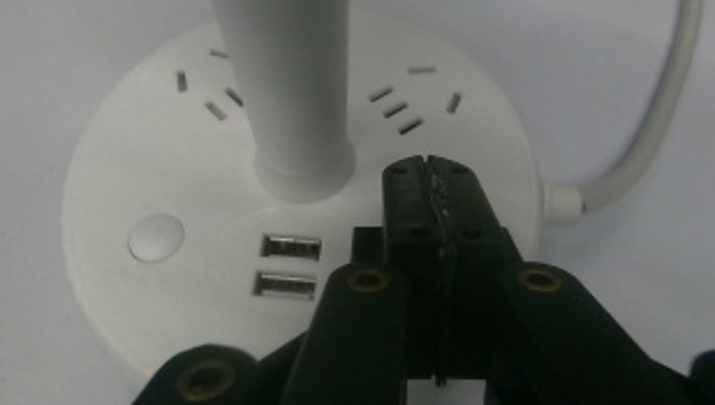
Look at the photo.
**Question:** How far is it from the stem seen at (271, 26) over to the round button seen at (158, 237)? (Unit: centimeters) Tell me briefly.
**Answer:** The stem seen at (271, 26) and the round button seen at (158, 237) are 6.0 cm apart.

**Question:** Checking: how far is the stem seen at (271, 26) from my camera right now? (Unit: centimeters) Tell me briefly.
**Answer:** In this image, the depth of the stem seen at (271, 26) is roughly 7.6 cm.

**Question:** Compute the depth of the round button seen at (158, 237) in camera coordinates. (Unit: centimeters) Tell me briefly.
**Answer:** The round button seen at (158, 237) appears at a camera distance of 11.4 cm.

**Question:** What's the camera's distance to point (693, 225)? (Unit: centimeters) Tell me briefly.
**Answer:** Point (693, 225) lies at roughly 15.0 cm from the camera.

**Question:** Is it the case that point (193, 190) is closer to the camera than point (607, 160)?
**Answer:** yep

**Question:** Length of the straight line joining point (193, 190) and point (618, 345)? (Unit: centimeters) Tell me briefly.
**Answer:** From point (193, 190) to point (618, 345) it is 9.4 cm.

**Question:** Say the depth of point (65, 394). (Unit: centimeters) Tell me briefly.
**Answer:** From where the picture was taken, point (65, 394) is about 12.6 cm away.

